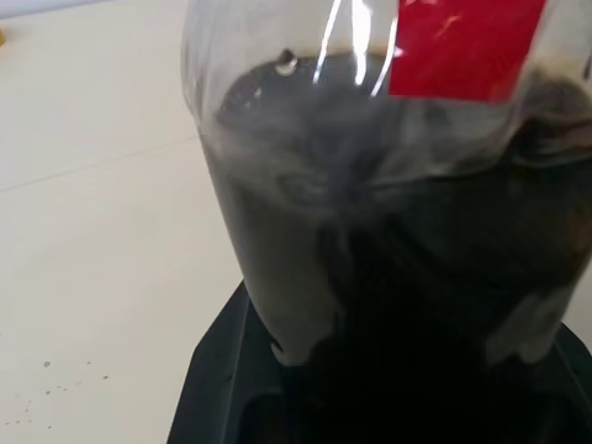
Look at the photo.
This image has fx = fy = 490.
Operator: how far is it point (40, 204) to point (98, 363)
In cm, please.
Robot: 11.5 centimetres
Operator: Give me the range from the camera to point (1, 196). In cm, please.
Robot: 25.2 centimetres
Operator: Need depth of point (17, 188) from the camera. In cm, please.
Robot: 25.7 centimetres
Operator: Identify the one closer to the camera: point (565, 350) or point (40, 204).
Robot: Point (565, 350)
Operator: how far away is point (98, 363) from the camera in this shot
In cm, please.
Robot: 16.2 centimetres
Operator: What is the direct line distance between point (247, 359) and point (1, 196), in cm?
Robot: 23.5 centimetres
